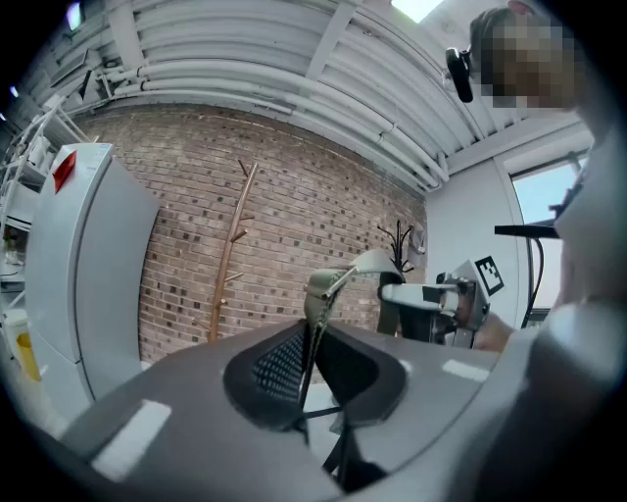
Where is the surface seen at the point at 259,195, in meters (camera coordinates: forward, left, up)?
(0.971, 0.370, 0.385)

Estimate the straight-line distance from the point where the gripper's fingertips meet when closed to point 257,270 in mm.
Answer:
888

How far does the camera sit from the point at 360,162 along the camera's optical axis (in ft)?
4.468

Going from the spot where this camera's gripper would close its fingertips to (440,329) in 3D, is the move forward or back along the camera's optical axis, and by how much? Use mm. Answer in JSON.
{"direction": "forward", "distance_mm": 53}

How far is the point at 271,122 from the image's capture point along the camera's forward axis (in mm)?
1070

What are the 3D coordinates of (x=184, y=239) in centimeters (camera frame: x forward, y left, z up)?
(77.0, 81.0, 6.7)

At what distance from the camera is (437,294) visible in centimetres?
14.6

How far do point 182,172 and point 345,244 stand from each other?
53.50 inches

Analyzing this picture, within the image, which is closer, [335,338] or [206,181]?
[335,338]

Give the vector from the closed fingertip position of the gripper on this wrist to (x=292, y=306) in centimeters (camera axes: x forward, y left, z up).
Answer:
(85.9, 14.1, -33.2)

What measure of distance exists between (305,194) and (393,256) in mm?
1024

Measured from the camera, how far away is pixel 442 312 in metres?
0.146

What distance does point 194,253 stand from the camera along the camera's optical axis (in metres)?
0.787

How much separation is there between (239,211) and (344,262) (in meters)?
0.835

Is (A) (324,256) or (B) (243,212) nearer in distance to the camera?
(B) (243,212)

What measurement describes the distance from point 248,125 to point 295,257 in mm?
1211

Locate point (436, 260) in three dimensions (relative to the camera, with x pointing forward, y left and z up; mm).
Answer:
(1499, -1530, -124)

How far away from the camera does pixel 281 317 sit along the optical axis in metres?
0.935

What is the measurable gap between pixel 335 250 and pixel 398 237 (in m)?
0.498

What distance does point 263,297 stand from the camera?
0.911 m

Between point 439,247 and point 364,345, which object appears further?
point 439,247

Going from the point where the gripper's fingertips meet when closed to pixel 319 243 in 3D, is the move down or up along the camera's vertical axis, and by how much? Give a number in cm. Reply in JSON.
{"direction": "up", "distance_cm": 10.2}

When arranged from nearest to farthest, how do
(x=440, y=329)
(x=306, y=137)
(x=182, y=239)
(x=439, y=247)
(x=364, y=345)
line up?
(x=364, y=345), (x=440, y=329), (x=182, y=239), (x=306, y=137), (x=439, y=247)

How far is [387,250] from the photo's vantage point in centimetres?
133.4

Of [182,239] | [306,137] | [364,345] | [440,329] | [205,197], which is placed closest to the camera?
[364,345]

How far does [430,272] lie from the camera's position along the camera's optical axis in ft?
5.034

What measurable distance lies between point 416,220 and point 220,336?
2261 millimetres
